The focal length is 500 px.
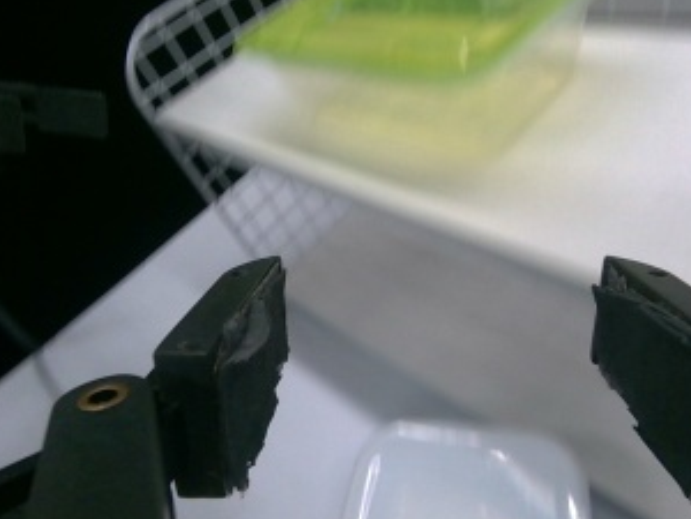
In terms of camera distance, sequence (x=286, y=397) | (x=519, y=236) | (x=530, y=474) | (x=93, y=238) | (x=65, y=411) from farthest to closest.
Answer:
(x=93, y=238)
(x=286, y=397)
(x=530, y=474)
(x=519, y=236)
(x=65, y=411)

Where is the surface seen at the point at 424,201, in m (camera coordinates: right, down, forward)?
(0.033, -0.023, 0.202)

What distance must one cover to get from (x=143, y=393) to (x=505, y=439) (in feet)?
0.78

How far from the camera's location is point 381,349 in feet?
1.30

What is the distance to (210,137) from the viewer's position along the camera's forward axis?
1.028 feet

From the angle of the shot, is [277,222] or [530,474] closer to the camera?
[530,474]

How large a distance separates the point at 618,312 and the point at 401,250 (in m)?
0.37

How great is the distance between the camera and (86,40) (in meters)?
1.01

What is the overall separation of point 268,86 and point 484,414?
0.26 meters

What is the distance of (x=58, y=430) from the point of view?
64 millimetres

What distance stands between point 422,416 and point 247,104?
0.803 ft

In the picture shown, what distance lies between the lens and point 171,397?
7.2 centimetres

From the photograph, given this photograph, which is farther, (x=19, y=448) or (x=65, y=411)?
(x=19, y=448)

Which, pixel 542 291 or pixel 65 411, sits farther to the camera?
pixel 542 291

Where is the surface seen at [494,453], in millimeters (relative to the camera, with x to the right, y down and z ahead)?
(79, 103, 259)

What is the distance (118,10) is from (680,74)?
3.604ft

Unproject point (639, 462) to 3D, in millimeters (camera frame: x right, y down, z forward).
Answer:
(169, 117, 271)

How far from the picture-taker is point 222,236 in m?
0.61

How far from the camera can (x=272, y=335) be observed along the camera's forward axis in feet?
0.30

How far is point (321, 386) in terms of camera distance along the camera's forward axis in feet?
1.35

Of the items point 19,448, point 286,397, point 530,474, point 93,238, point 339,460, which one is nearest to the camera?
point 530,474

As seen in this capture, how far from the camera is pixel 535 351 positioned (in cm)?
34.2

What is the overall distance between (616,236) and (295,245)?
0.41 meters
